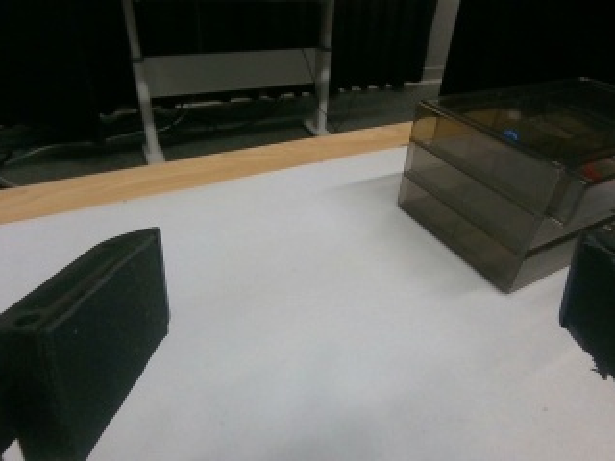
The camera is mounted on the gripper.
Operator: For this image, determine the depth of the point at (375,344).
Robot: 26.2 centimeters
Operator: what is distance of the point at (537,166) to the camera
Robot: 25.4 centimeters
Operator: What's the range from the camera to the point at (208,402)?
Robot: 22.6 centimeters
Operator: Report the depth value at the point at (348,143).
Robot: 54.0 centimeters
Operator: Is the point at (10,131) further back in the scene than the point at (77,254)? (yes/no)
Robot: Yes
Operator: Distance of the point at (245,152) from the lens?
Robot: 50.2 centimeters
